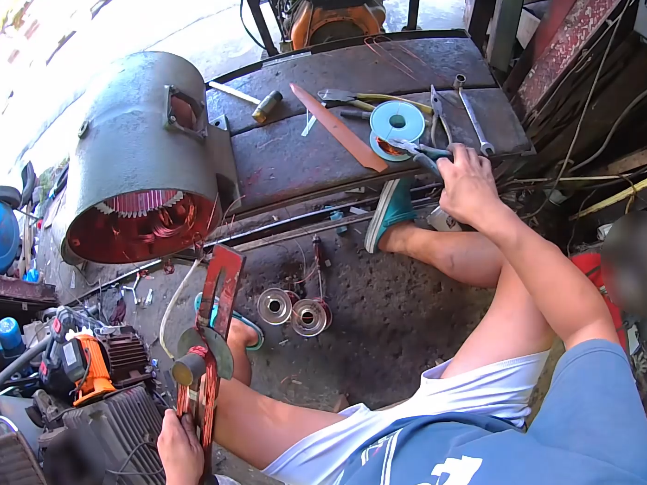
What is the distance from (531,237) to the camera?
0.309 m

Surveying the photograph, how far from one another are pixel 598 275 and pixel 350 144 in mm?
734

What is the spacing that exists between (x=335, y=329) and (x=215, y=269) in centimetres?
56.1

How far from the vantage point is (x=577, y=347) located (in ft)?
0.742

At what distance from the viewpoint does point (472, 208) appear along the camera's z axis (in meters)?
0.368

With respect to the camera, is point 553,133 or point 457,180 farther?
point 553,133

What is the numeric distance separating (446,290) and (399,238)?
259 mm

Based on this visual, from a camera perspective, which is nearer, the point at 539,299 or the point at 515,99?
the point at 539,299

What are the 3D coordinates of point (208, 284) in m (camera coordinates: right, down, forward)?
(-0.166, 0.058, 0.383)

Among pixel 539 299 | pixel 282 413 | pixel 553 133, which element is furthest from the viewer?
pixel 553 133

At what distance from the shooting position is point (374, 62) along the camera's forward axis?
0.584 m

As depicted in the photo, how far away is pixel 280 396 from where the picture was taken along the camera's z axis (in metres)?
0.834

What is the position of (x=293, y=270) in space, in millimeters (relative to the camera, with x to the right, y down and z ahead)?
(-100, 91, 937)

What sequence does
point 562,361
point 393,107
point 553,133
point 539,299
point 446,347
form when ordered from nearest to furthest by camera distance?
point 562,361, point 539,299, point 393,107, point 553,133, point 446,347

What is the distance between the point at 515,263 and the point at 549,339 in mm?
203

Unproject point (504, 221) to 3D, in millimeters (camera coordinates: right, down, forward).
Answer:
(249, -31, 338)

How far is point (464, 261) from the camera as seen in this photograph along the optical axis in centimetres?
53.6

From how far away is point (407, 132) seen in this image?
0.468 meters

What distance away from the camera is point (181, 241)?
1.771 ft

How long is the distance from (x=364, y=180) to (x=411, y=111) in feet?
0.544

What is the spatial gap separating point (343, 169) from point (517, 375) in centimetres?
50.6

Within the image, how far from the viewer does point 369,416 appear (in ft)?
1.545
